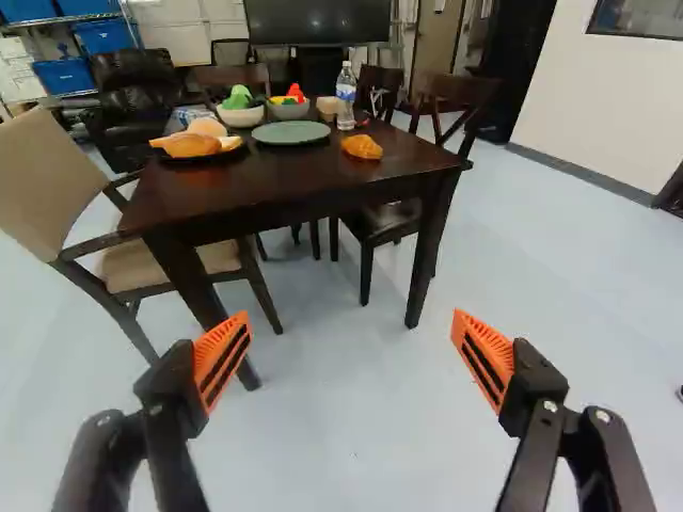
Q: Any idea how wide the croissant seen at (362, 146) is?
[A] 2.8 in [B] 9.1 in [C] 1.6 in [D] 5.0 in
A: [A]
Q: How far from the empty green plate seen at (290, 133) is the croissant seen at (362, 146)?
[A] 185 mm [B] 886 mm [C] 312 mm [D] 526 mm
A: [C]
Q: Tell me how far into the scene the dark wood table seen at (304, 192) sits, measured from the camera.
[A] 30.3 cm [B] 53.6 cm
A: [B]
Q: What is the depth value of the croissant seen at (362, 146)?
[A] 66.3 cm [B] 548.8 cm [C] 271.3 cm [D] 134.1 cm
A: [A]
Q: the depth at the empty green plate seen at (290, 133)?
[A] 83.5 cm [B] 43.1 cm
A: [A]
